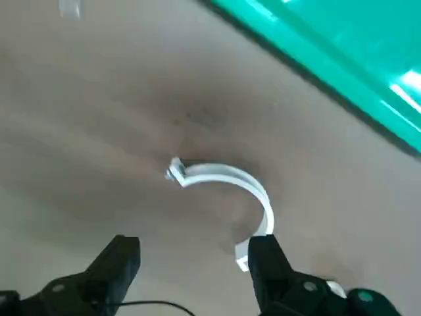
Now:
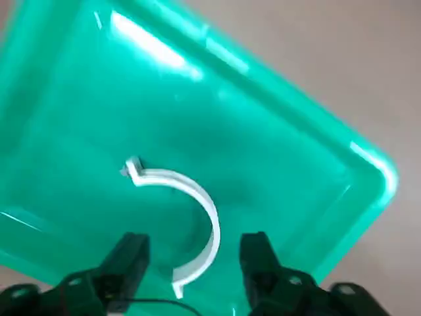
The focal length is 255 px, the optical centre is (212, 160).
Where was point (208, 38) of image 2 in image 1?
out of view
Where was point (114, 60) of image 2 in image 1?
out of view
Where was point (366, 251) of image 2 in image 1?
out of view
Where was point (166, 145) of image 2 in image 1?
out of view
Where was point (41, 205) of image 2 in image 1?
out of view
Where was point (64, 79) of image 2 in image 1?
out of view
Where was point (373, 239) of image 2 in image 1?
out of view
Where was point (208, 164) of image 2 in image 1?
out of view
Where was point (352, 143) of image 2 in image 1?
out of view
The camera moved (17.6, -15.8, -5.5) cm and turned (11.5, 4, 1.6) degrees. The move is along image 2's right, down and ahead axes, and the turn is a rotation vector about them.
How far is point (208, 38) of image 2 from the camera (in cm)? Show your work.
Same point in image 1: out of view, so can't triangulate
Depth ≈ 18.9 cm
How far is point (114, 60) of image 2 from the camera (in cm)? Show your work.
Same point in image 1: out of view, so can't triangulate
Depth ≈ 20.9 cm
